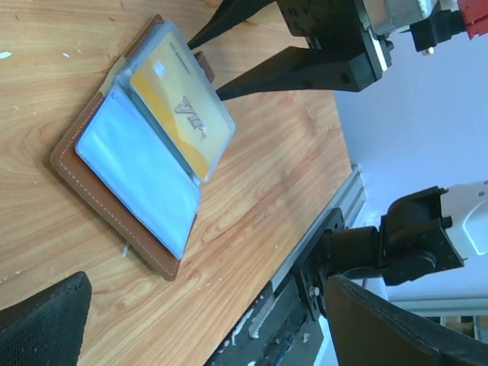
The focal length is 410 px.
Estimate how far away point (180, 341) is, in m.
0.264
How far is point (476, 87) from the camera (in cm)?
62.4
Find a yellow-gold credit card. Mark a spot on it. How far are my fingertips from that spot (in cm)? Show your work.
Where the fingertips would meet: at (208, 280), depth ≈ 14.9 cm
Yellow-gold credit card: at (179, 98), depth ≈ 26.7 cm
Ahead = object depth - fingertip depth = 26.7 - 14.9 = 11.8 cm
Right of the fingertips ≈ -2.0 cm
Down from the fingertips ≈ -10.5 cm
Total distance = sqrt(ahead^2 + right^2 + down^2) = sqrt(11.8^2 + (-2.0)^2 + (-10.5)^2) = 15.9 cm
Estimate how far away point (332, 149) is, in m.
0.620
